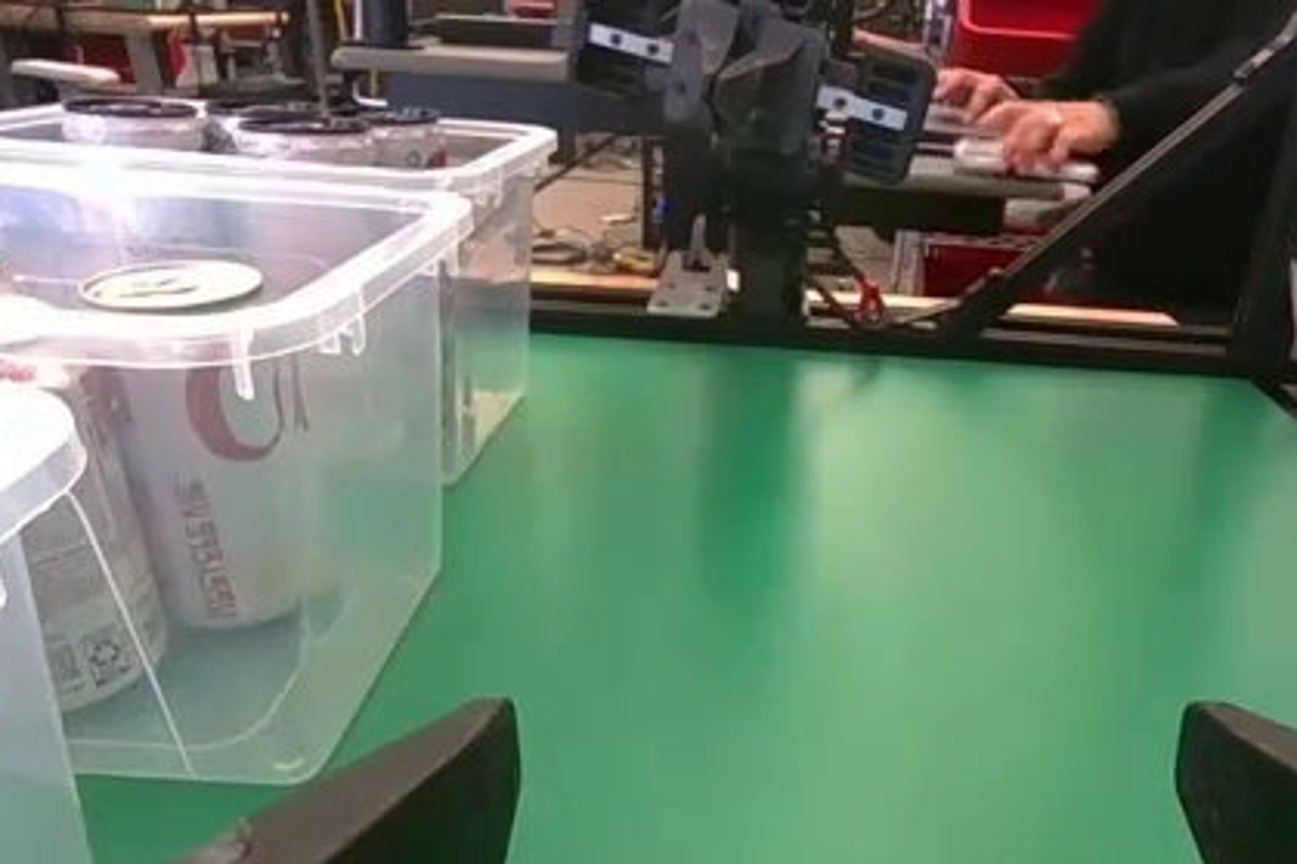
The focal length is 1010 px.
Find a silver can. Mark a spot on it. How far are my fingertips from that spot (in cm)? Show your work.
Where the fingertips would meet: pixel (856, 743), depth ≈ 11.0 cm
Silver can: pixel (332, 140), depth ≈ 43.0 cm
Forward = object depth - fingertip depth = 43.0 - 11.0 = 32.0 cm
Right of the fingertips ≈ -19.6 cm
Down from the fingertips ≈ -20.3 cm
Total distance = √(forward² + right² + down²) = √(32.0² + (-19.6)² + (-20.3)²) = 42.7 cm
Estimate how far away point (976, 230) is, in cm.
111.1
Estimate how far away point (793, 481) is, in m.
0.512
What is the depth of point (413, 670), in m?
0.356
